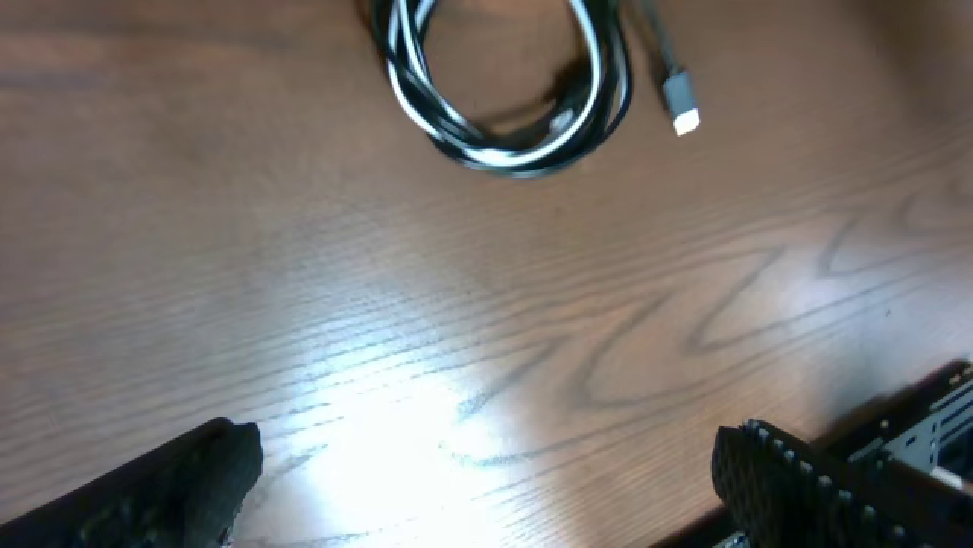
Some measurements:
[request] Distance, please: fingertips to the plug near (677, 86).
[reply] 25.9 cm
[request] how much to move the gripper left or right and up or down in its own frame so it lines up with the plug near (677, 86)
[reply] 10.8 cm to the right, 4.5 cm up
